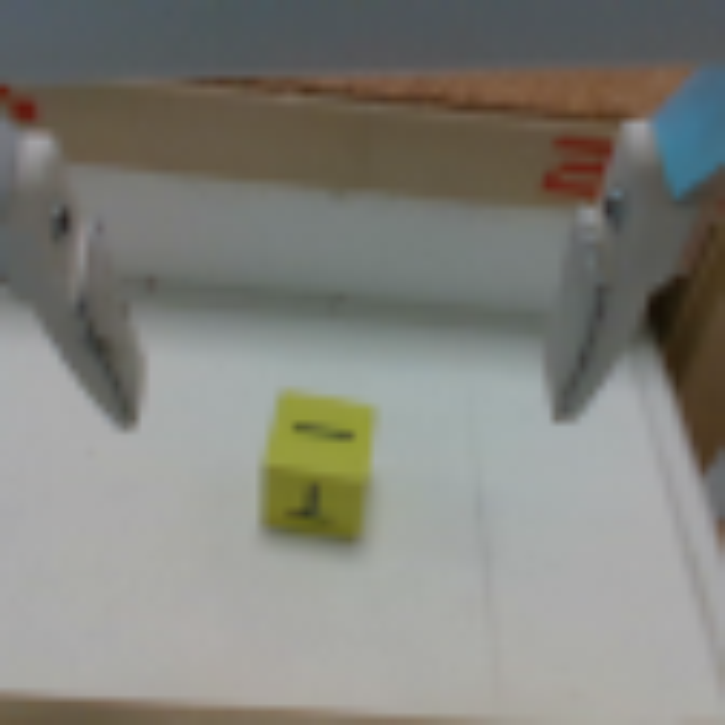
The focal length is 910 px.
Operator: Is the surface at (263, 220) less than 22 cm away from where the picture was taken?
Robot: no
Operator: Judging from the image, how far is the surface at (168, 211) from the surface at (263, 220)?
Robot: 3.9 cm
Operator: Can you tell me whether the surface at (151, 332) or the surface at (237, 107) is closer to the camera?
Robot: the surface at (237, 107)
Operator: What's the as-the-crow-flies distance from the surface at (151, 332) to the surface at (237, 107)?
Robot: 10.9 cm
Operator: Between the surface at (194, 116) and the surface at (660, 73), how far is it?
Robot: 17.5 cm
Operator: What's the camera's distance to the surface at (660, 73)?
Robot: 34.7 cm
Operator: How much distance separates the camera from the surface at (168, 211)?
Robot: 37.6 cm
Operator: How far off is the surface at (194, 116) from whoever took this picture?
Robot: 32.4 cm
